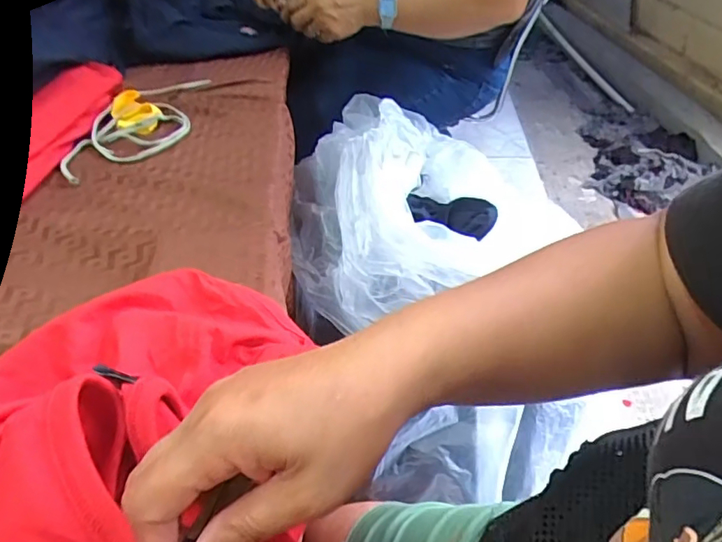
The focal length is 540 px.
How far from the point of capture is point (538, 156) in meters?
1.86

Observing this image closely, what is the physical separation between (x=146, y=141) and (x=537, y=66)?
2314mm

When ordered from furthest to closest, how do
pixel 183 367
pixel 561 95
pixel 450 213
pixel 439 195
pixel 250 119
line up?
pixel 561 95 → pixel 439 195 → pixel 450 213 → pixel 250 119 → pixel 183 367

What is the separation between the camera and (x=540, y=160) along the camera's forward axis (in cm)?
185.0

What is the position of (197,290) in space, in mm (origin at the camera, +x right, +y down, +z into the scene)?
(-117, 14, 386)

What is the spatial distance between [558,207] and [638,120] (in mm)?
690

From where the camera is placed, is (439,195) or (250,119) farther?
(439,195)

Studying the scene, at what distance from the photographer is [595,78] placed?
2.43 meters

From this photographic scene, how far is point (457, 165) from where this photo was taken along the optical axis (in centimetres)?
131.5

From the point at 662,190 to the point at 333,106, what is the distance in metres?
1.15

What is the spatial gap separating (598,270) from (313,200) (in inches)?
21.14

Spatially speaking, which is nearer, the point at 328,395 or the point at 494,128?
the point at 328,395

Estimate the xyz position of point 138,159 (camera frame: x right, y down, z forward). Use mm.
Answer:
(-249, -125, 601)

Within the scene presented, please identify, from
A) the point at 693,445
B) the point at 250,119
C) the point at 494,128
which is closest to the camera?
the point at 693,445

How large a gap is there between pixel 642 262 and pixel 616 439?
0.360ft

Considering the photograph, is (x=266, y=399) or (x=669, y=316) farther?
(x=669, y=316)

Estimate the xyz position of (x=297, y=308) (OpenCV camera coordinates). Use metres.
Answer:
(-0.088, 0.052, 0.742)

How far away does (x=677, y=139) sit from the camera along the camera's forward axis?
1.81 meters

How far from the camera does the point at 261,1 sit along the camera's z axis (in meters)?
0.94

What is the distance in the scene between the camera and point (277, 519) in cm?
20.2

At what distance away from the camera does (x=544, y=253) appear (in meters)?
0.29

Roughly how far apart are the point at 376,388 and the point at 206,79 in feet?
2.19

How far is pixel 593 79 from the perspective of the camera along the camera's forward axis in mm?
2425
